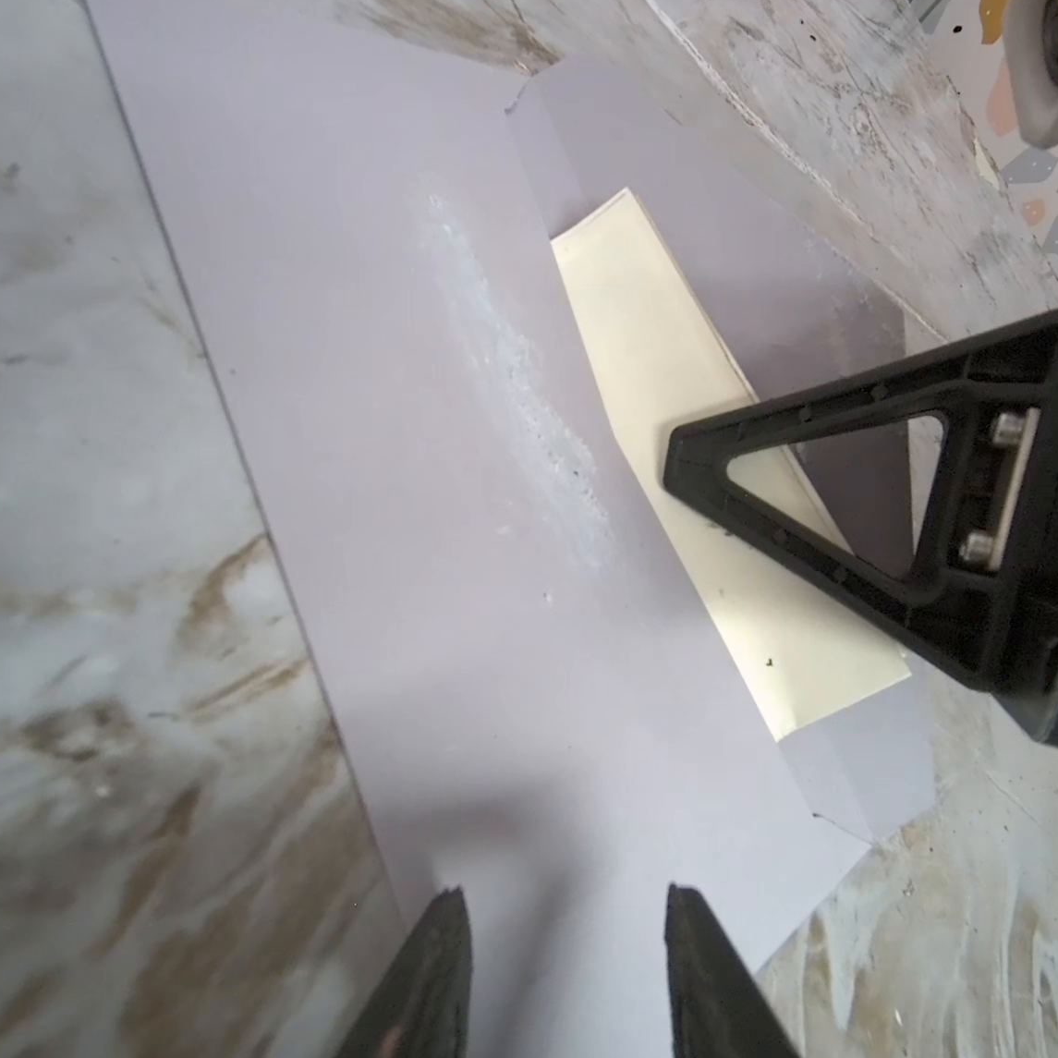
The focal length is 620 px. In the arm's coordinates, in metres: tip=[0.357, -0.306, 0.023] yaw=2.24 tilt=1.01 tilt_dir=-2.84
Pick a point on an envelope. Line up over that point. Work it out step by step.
Envelope: at (365, 379)
Going straight down, the gripper lands at: (522, 935)
Gap right in the image: about -0.040 m
Gap up in the image: about 0.091 m
Image right, in the arm's axes = (cos(yaw), sin(yaw)) = (cos(2.24), sin(2.24)) = (-0.620, 0.784)
Image up, in the arm's axes = (-sin(yaw), cos(yaw)) = (-0.784, -0.620)
Move = gap right * image right + gap up * image up = -0.040 * (-0.620, 0.784) + 0.091 * (-0.784, -0.620) = (-0.047, -0.088) m
New position = tip + move = (0.357, -0.306) + (-0.047, -0.088) = (0.310, -0.394) m
Length of the move = sqrt((-0.047)^2 + (-0.088)^2) = 0.100 m
Already lined up (within 0.02 m)? 0.100 >= 0.02, so no
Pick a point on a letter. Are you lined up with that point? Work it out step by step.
Letter: at (651, 330)
Going straight down, the gripper lands at: (522, 935)
Gap right in the image: about 0.027 m
Gap up in the image: about 0.129 m
Image right, in the arm's axes = (cos(yaw), sin(yaw)) = (cos(2.24), sin(2.24)) = (-0.620, 0.784)
Image up, in the arm's axes = (-sin(yaw), cos(yaw)) = (-0.784, -0.620)
Move = gap right * image right + gap up * image up = 0.027 * (-0.620, 0.784) + 0.129 * (-0.784, -0.620) = (-0.118, -0.059) m
New position = tip + move = (0.357, -0.306) + (-0.118, -0.059) = (0.239, -0.365) m
Length of the move = sqrt((-0.118)^2 + (-0.059)^2) = 0.132 m
Lined up (within 0.02 m)? 0.132 >= 0.02, so no
